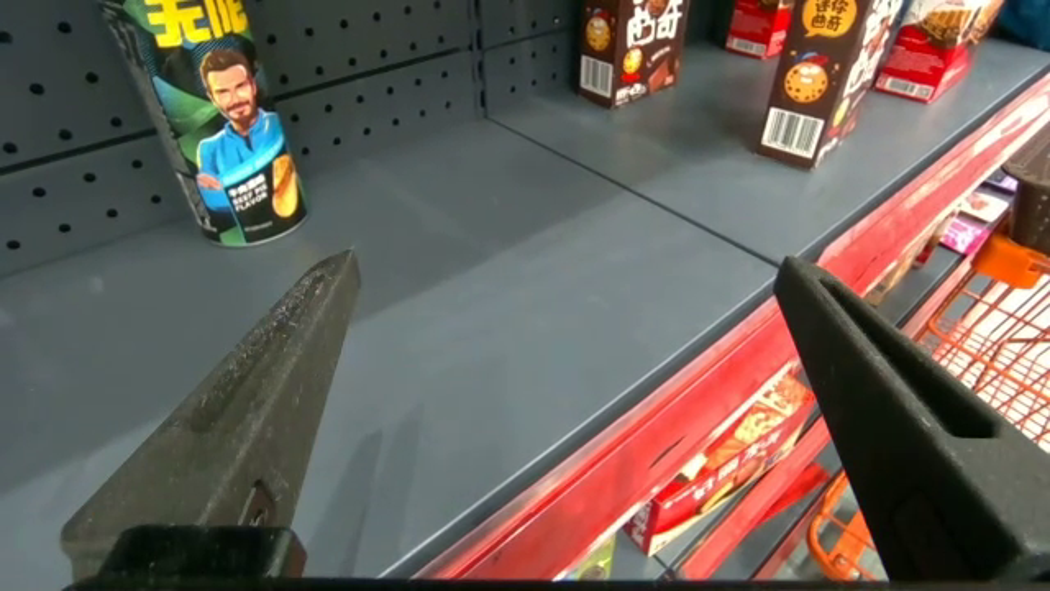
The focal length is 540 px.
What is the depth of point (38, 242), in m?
0.359
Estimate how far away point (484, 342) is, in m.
0.305
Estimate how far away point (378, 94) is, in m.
0.475
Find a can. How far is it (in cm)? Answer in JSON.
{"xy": [184, 38], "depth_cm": 30.5}
